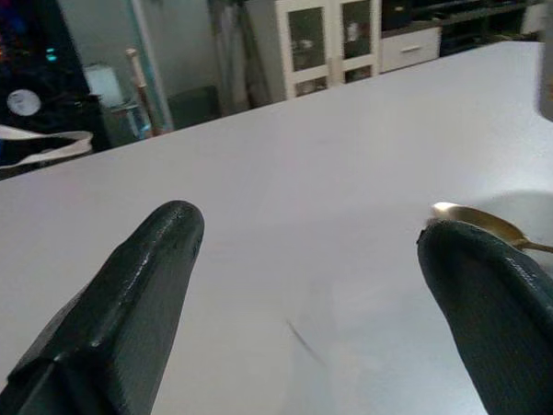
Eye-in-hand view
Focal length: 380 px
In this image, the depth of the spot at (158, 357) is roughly 3.0 inches.
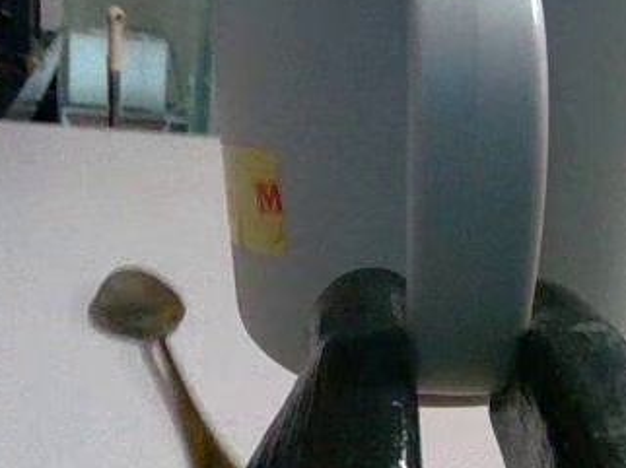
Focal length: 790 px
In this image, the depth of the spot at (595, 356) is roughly 3.0 inches.
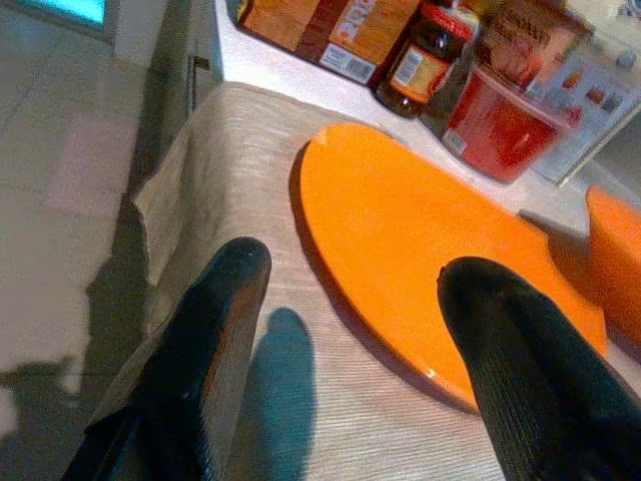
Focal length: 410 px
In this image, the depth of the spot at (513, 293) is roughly 3.1 inches.
